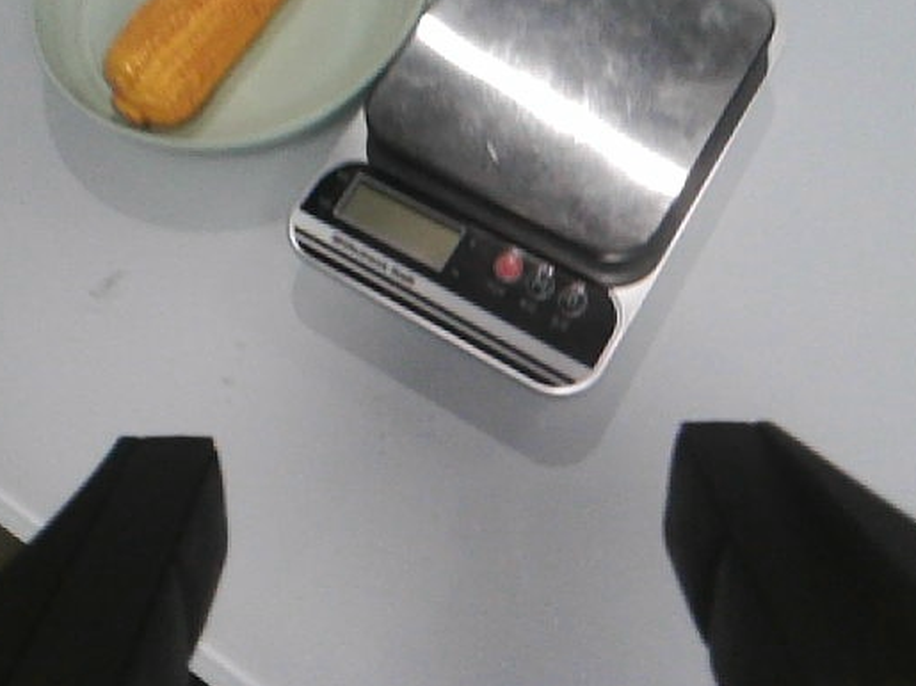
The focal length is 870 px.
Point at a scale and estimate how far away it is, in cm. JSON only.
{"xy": [520, 178], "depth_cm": 35.3}
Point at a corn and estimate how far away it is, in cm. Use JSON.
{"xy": [178, 45], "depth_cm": 39.7}
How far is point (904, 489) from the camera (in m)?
0.32
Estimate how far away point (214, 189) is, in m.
0.41
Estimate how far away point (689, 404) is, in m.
0.34
